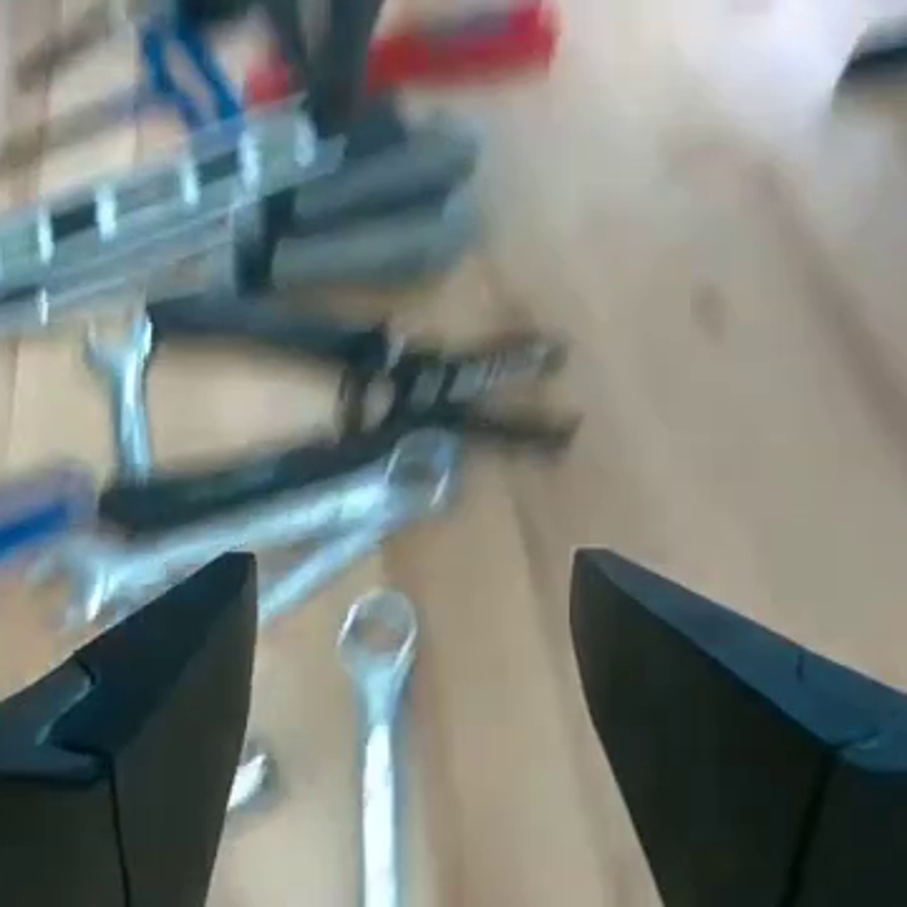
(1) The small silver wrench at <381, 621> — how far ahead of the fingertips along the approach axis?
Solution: 11.7 cm
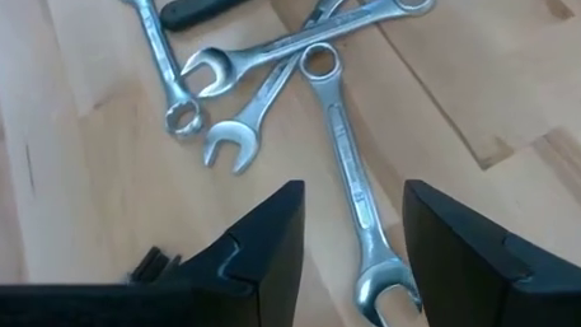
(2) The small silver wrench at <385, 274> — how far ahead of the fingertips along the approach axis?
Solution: 4.8 cm
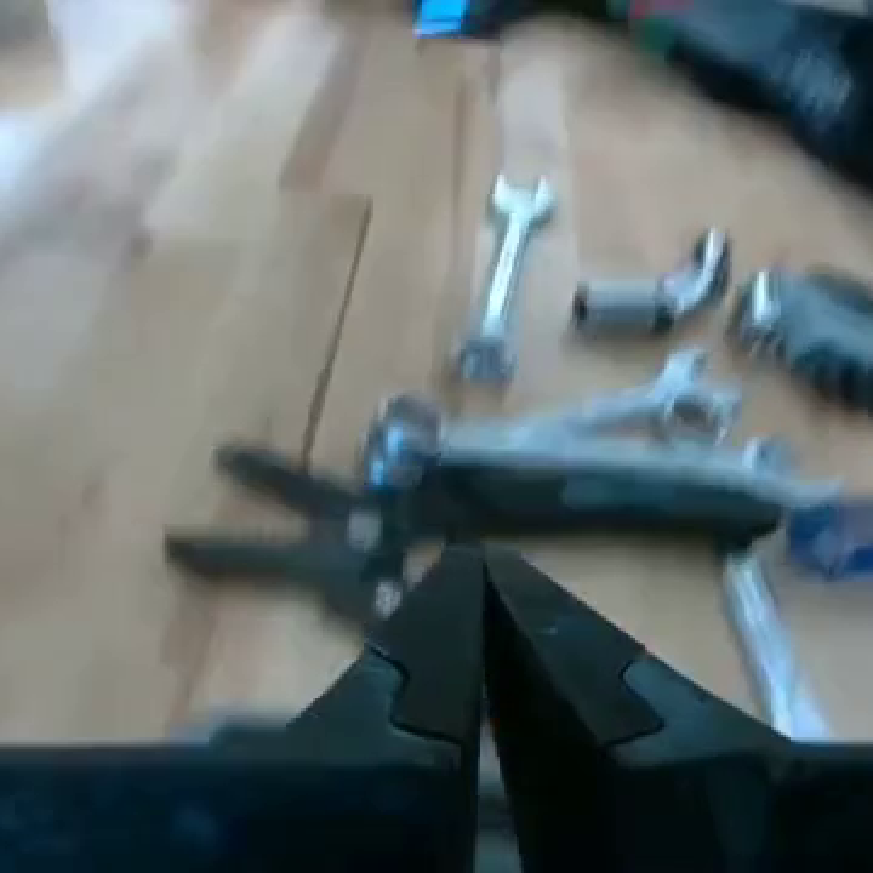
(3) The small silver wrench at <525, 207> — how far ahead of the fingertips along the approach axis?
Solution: 26.0 cm
